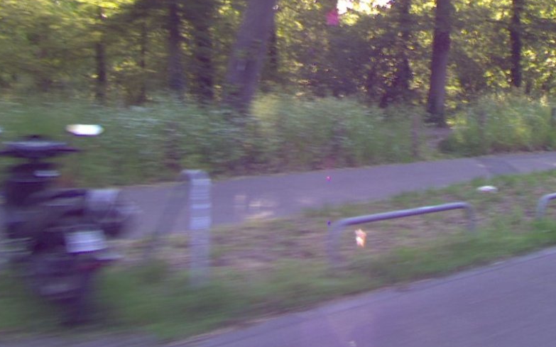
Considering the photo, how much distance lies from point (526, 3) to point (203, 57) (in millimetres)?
12302

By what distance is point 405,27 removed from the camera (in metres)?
20.3

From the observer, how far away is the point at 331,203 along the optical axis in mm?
8533

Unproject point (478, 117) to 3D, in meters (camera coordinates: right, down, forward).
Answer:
(4.37, -1.17, 15.08)

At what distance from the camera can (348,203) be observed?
8486 millimetres

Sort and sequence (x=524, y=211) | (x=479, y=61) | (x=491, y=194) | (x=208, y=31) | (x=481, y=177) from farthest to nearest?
(x=479, y=61) → (x=208, y=31) → (x=481, y=177) → (x=491, y=194) → (x=524, y=211)

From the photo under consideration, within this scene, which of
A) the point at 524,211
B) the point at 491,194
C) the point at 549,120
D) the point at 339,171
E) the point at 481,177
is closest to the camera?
the point at 524,211

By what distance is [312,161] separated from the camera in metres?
11.9

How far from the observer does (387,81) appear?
21.2 m

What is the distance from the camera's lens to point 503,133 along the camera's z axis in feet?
49.8

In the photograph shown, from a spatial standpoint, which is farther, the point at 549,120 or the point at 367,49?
the point at 367,49

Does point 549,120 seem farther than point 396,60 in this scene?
No

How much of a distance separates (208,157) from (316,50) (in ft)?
37.7

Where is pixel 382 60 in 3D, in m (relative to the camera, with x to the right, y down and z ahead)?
(3.35, -3.45, 22.10)

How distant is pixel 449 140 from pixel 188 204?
8.07 metres

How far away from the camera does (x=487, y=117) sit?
15005 mm

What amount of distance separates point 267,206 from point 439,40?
1386 cm

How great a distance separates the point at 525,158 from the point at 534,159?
0.17 metres

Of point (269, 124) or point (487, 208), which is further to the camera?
point (269, 124)

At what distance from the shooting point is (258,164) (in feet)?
36.7

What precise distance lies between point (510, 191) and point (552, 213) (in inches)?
53.1

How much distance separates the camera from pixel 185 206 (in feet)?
28.0

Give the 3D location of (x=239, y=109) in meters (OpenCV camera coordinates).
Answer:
(-0.62, -1.03, 11.71)
